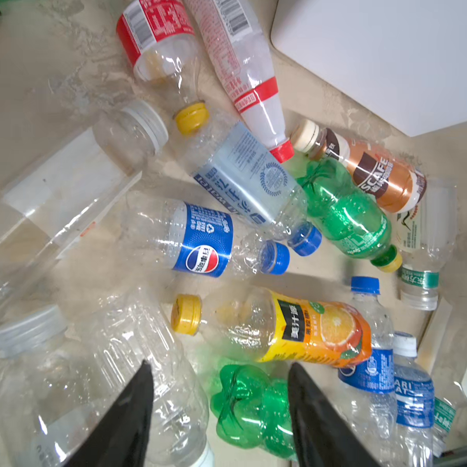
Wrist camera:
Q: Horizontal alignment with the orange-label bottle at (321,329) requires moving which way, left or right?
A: Right, I think.
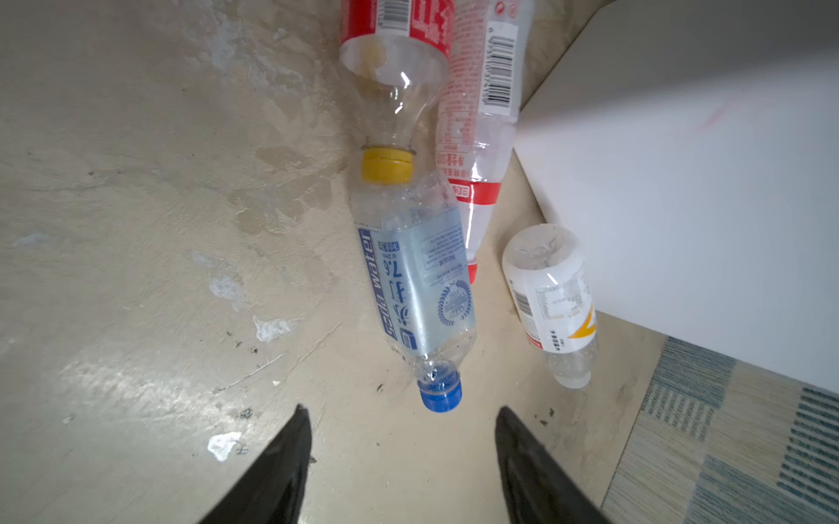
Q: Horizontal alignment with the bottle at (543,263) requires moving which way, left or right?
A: Right, I think.
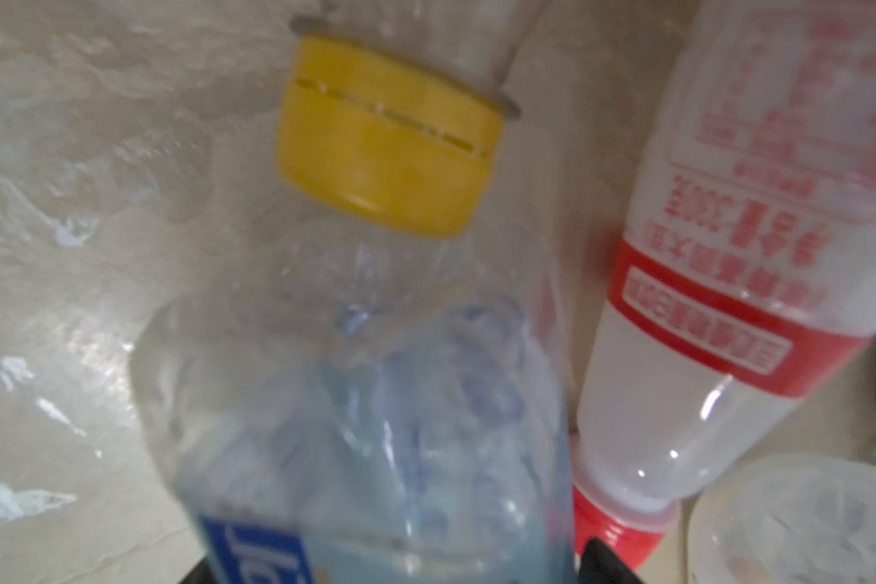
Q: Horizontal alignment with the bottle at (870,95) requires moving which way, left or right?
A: Right, I think.
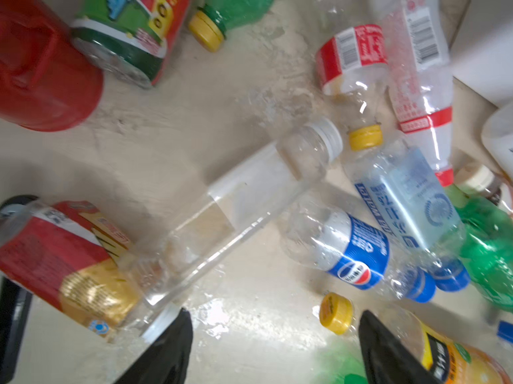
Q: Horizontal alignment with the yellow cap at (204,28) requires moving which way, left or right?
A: Left, I think.
